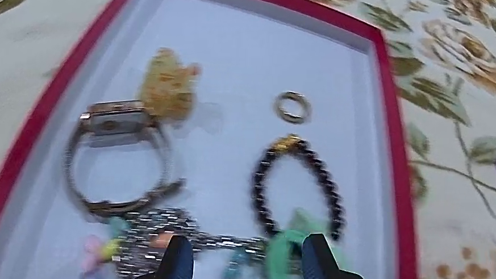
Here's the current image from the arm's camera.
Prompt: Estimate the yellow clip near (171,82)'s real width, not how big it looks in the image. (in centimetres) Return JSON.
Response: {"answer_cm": 3}

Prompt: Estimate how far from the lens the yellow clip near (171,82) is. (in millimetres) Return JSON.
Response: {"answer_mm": 213}

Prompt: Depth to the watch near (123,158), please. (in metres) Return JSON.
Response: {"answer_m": 0.20}

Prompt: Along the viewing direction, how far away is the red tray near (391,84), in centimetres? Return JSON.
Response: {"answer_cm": 27}

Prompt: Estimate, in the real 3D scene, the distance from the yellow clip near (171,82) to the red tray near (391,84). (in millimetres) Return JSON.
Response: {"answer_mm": 174}

